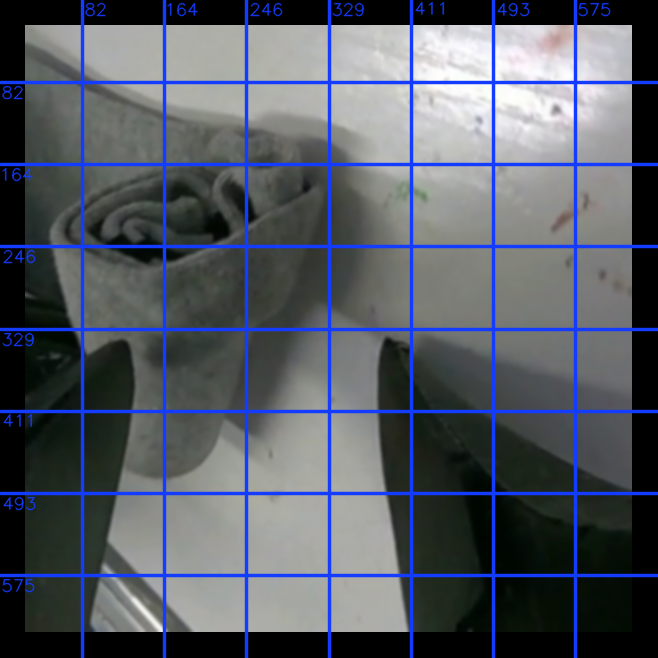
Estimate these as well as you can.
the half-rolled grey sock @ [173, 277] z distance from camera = 14 cm.
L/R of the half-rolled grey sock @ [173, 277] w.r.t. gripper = Left.
